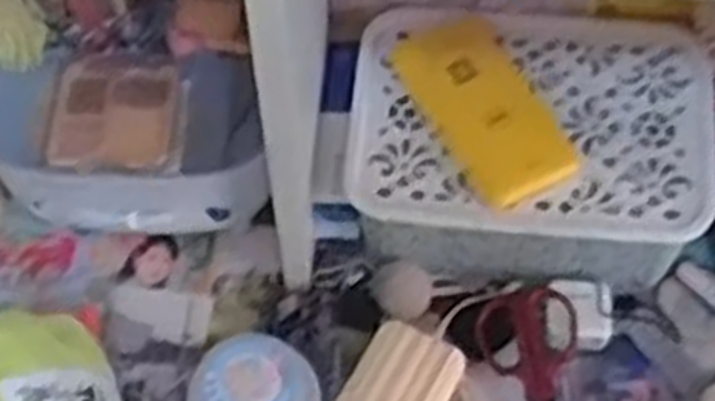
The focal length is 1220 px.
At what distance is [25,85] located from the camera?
2.489ft

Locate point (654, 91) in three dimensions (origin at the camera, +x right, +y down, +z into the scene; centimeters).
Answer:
(18.2, -6.7, 76.9)

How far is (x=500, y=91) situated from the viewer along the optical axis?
771 mm

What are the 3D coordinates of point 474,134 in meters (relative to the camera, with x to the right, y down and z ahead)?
(0.071, -0.040, 0.755)

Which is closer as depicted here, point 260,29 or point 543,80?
point 260,29

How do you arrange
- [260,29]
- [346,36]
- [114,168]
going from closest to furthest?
[260,29] → [114,168] → [346,36]

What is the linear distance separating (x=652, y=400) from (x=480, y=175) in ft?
0.582

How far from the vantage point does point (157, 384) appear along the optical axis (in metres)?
0.790

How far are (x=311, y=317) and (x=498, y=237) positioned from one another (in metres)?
0.140

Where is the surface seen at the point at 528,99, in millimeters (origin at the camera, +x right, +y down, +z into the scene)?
(106, -63, 771)

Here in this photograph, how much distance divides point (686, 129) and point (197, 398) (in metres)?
0.338

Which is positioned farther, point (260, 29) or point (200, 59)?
point (200, 59)

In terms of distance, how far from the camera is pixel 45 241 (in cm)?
82.8

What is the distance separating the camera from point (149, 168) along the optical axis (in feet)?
2.369

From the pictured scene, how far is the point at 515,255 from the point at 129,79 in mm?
265

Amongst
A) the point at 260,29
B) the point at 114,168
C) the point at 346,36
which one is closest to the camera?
the point at 260,29

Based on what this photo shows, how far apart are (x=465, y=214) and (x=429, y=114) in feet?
0.223

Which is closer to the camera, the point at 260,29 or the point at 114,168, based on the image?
the point at 260,29

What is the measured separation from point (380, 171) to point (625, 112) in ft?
0.507

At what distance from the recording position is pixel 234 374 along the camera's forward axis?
72.2 centimetres

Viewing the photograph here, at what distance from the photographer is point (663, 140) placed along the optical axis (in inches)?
29.81

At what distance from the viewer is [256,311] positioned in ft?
2.658

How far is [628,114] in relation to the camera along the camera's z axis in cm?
76.5
